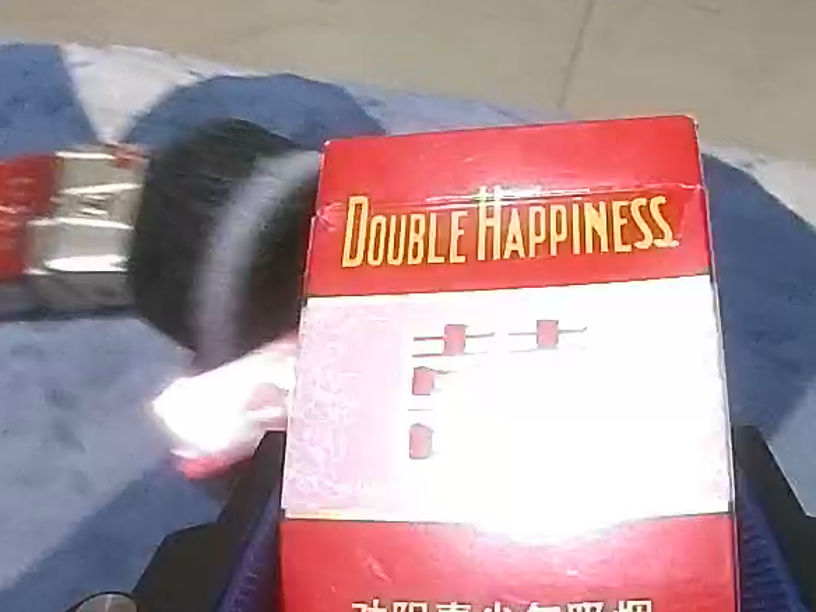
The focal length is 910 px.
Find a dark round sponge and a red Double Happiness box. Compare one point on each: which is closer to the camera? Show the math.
Dark round sponge: pixel (206, 236), depth ≈ 22.1 cm
Red Double Happiness box: pixel (506, 460), depth ≈ 10.0 cm
Depths: 10.0 < 22.1
Closer to the camera: red Double Happiness box
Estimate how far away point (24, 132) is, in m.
0.364
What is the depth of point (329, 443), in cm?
10.5
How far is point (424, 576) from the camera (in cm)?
9.6
